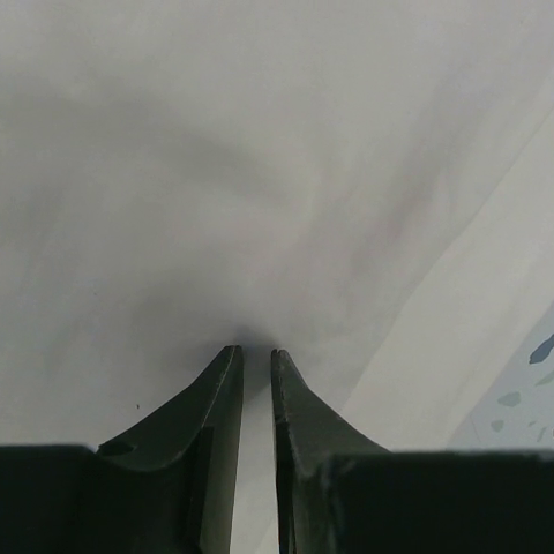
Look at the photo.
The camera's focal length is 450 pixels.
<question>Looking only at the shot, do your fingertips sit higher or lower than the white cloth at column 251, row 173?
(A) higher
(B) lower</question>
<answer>B</answer>
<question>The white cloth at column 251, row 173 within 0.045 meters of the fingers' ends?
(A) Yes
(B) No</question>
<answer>B</answer>
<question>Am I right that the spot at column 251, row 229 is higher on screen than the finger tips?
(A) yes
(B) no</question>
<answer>A</answer>
